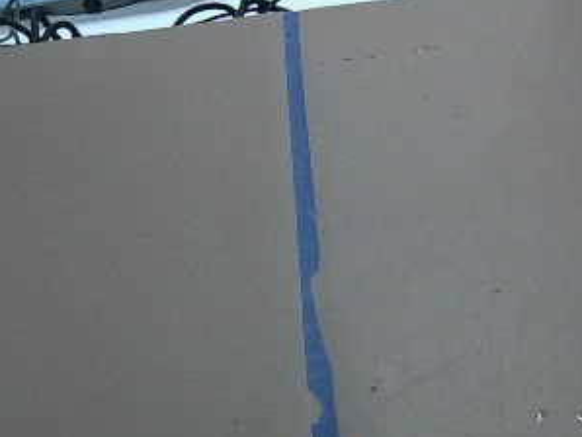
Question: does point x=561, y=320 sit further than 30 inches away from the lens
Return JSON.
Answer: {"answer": false}

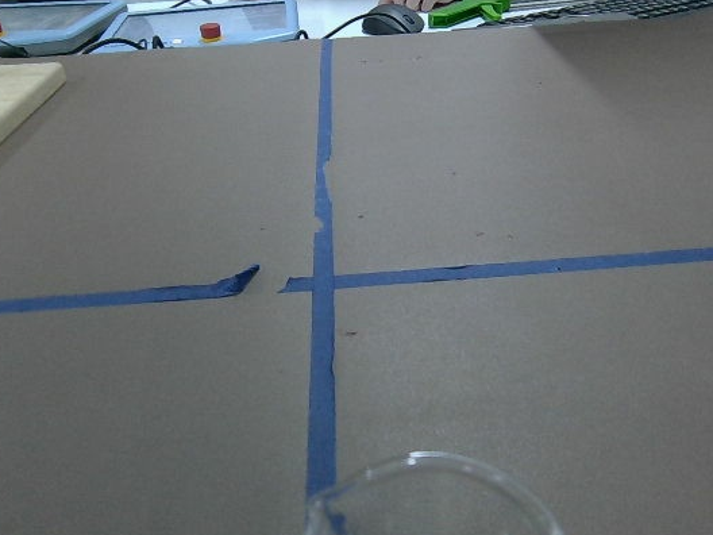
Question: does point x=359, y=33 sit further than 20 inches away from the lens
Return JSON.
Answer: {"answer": true}

